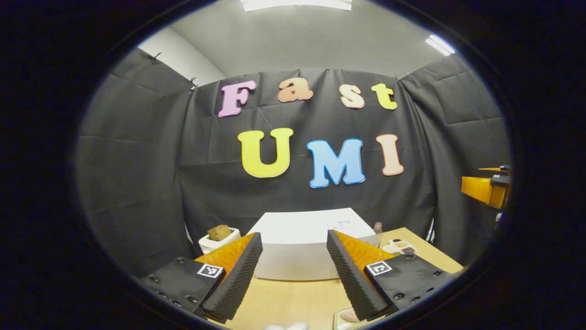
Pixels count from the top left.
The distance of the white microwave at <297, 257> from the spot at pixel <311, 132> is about 0.775 m.
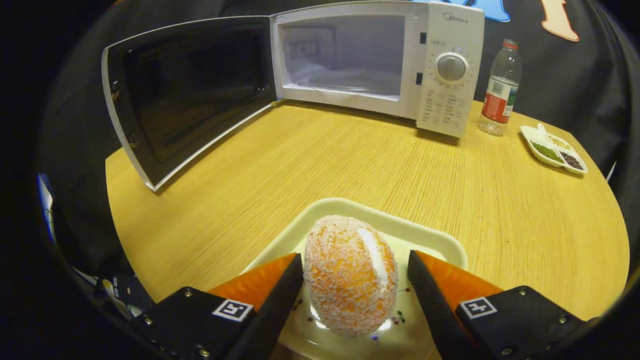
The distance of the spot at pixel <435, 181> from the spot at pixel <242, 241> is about 0.225 m.
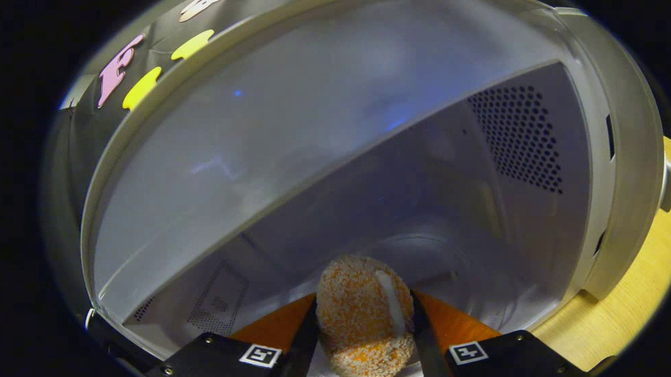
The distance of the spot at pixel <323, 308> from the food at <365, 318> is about 0.025 m.
